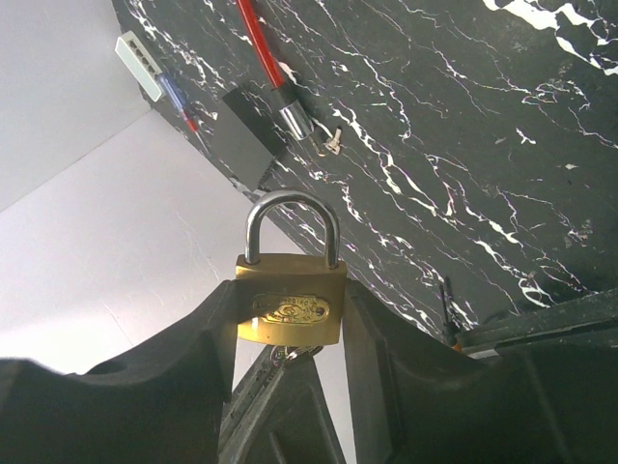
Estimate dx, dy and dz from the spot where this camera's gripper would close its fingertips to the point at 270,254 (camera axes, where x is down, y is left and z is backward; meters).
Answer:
(-0.011, 0.002, 0.002)

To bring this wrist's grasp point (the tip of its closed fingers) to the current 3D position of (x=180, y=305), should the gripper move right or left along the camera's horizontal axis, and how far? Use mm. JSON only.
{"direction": "left", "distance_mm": 226}

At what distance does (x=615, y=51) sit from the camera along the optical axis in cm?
22.0

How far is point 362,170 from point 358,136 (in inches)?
1.87

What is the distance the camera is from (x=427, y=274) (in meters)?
0.511

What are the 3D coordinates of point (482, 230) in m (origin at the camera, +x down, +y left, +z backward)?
(-0.001, -0.159, -0.388)

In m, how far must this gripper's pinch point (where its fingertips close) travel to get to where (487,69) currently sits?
0.221

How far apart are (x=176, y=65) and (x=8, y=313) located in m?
0.520

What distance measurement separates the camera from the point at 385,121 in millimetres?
381

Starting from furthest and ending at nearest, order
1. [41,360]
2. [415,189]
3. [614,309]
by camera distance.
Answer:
1. [41,360]
2. [415,189]
3. [614,309]

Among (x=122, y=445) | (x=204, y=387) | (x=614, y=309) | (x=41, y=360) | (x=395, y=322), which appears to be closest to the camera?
(x=122, y=445)

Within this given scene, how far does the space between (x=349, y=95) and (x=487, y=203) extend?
0.158 m

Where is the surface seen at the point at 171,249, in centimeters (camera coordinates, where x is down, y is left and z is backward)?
(3.4, 26.3, -79.5)

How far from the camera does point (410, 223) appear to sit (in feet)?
1.519

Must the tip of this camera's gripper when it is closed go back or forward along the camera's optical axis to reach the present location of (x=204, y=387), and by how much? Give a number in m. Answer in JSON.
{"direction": "back", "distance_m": 0.069}

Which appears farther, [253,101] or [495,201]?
[253,101]

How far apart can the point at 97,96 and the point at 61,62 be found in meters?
0.107

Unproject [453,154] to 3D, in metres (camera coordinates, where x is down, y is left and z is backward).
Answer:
(-0.064, -0.119, -0.350)

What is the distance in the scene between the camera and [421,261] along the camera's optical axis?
50.2 cm

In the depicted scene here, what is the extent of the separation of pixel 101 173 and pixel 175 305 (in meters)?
0.311

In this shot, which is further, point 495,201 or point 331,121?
point 331,121

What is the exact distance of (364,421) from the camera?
96mm

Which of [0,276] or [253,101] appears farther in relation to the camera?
[0,276]

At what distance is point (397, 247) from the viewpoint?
20.41 inches

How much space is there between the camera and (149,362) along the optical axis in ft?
0.247

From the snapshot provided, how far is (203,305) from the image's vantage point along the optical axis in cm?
11.4
